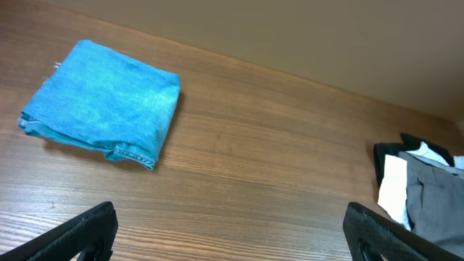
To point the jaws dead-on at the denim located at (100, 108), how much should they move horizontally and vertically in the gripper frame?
Left by 24.6 cm and down by 8.1 cm
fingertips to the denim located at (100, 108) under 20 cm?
No
